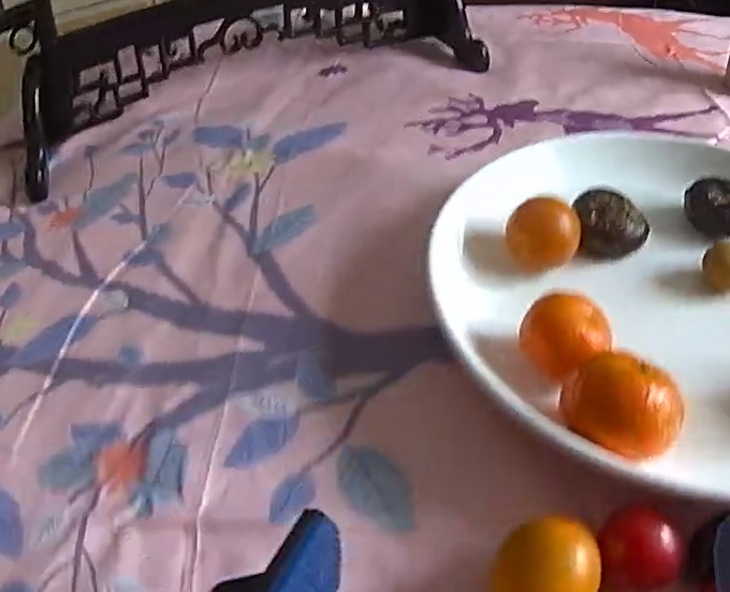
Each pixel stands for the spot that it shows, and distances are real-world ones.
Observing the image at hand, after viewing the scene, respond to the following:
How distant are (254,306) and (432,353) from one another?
96 millimetres

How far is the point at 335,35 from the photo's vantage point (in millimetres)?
564

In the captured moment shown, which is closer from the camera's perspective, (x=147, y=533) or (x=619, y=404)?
(x=619, y=404)

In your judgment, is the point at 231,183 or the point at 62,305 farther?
the point at 231,183

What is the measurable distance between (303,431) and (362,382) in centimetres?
3.4

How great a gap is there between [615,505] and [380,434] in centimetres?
9.7

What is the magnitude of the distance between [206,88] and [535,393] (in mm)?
418

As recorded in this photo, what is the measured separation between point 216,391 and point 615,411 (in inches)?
6.76

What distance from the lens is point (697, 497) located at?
18.6 cm

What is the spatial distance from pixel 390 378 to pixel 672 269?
156 mm

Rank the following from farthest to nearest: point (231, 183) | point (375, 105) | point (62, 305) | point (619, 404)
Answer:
1. point (375, 105)
2. point (231, 183)
3. point (62, 305)
4. point (619, 404)

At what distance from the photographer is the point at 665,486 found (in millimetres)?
190

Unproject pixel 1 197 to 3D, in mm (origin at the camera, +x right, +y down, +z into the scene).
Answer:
(-293, -80, 464)

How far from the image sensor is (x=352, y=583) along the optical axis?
0.214 meters

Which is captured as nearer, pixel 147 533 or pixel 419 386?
pixel 147 533

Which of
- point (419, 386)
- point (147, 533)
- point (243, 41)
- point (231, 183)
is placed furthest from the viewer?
point (243, 41)

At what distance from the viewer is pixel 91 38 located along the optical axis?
1.555 feet

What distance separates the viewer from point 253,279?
13.62 inches

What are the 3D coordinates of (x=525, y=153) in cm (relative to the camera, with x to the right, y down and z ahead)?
(8.7, -8.0, 35.5)

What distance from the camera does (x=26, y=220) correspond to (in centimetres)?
43.6

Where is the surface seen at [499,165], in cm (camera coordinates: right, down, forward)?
(7.1, -7.1, 34.7)

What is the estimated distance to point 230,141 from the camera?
18.19 inches

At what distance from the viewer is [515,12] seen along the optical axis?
664 millimetres
